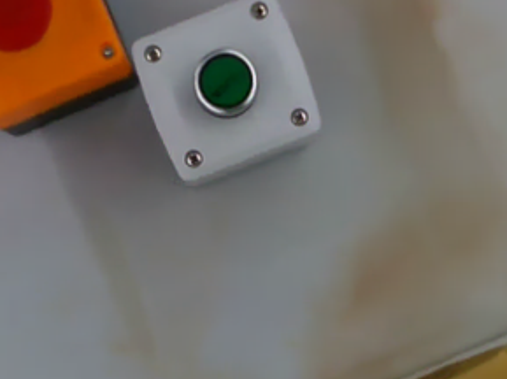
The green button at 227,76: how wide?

1.0 inches

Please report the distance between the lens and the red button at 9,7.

14.1 inches

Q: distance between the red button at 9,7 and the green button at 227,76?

4.0 inches

